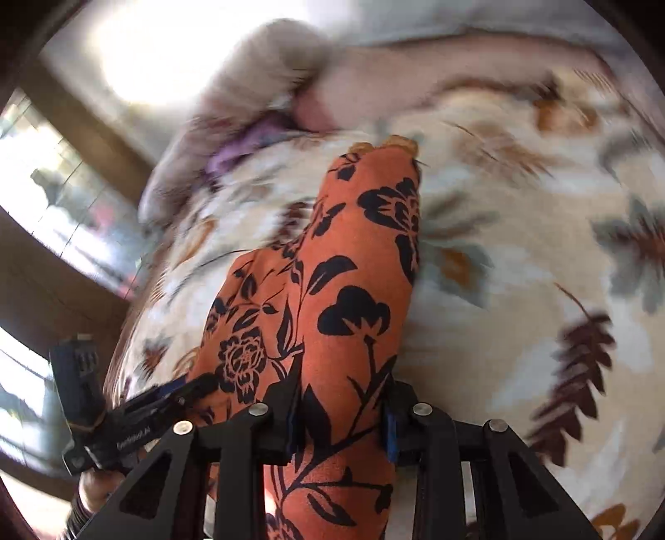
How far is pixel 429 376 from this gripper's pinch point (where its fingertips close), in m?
0.097

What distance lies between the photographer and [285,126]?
1.628 feet

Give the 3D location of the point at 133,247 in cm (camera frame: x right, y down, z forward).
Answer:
(-90.1, -19.7, 85.3)

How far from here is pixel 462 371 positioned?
176 millimetres

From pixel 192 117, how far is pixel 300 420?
558mm

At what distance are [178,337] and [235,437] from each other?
40.1 centimetres

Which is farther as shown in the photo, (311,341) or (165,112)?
(165,112)

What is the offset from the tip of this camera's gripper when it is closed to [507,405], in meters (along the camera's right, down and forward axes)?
(0.126, 0.049, 0.017)

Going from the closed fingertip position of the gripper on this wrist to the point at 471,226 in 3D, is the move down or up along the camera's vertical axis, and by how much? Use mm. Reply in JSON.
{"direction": "up", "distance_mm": 104}

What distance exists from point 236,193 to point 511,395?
60.9 cm

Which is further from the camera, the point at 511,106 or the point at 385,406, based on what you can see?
the point at 511,106

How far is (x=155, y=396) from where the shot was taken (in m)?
0.200

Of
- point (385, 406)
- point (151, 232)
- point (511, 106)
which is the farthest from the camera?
point (151, 232)

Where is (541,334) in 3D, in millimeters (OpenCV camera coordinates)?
(166, 35, 157)

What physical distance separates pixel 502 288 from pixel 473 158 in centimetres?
19.2

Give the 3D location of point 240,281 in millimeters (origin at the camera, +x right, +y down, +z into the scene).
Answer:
(-102, -11, 256)

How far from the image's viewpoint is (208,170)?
0.538m

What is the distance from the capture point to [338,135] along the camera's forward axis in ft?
1.497

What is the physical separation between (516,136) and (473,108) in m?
0.101

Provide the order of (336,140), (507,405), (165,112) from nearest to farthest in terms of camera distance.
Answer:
(507,405) → (336,140) → (165,112)

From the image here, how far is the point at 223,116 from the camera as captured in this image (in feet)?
1.229

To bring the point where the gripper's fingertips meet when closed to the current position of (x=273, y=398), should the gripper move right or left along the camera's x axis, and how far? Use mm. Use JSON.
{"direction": "left", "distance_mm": 24}

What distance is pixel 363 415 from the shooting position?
0.276 ft

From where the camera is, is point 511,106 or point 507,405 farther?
point 511,106

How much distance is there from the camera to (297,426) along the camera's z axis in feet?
0.269

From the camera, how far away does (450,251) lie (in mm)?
231

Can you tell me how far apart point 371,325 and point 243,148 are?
22.21 inches
